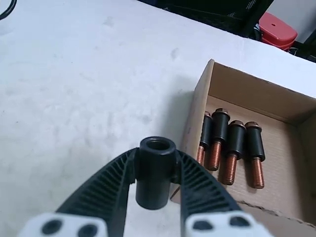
Side to side, the width of the black sleeve at pixel (156, 175) is about 2.2cm.
The true length of the black sleeve at pixel (156, 175), not its pixel size, is 4.2cm.
The distance between the lens and the black sleeve at pixel (156, 175) is 12.2cm.
